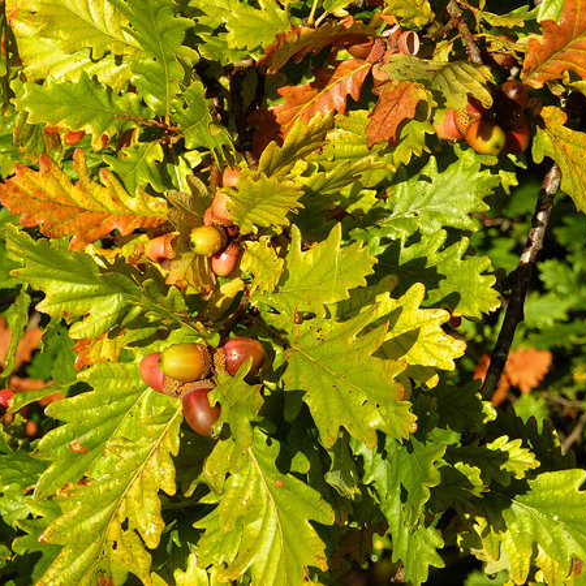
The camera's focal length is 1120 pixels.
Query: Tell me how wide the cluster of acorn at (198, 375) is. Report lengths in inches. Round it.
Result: Best guess: 2 inches.
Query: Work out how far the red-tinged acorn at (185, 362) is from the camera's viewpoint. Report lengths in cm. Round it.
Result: The camera is 43 centimetres from the red-tinged acorn at (185, 362).
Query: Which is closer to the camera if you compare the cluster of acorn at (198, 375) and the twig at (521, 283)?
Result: The cluster of acorn, it seems.
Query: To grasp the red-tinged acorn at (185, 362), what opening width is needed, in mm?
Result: About 15 millimetres.
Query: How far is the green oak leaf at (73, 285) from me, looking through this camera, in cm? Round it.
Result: 43 centimetres, roughly.
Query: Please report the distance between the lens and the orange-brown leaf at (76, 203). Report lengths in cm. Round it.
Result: Somewhere near 46 centimetres.
